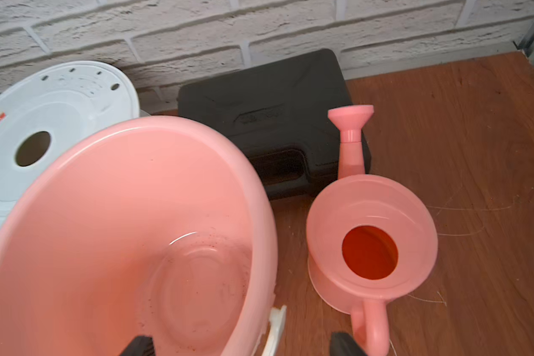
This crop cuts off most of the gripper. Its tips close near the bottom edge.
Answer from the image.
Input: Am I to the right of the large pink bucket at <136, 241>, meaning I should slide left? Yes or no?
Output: Yes.
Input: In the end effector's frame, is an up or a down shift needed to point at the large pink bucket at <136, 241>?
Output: You'd move down.
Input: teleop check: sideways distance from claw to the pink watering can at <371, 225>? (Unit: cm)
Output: 10.1 cm right, roughly.
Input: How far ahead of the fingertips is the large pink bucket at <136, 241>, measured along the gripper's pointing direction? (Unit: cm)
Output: Roughly 17.6 cm ahead of the tips.
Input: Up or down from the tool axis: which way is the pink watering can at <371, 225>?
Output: Move the gripper down.
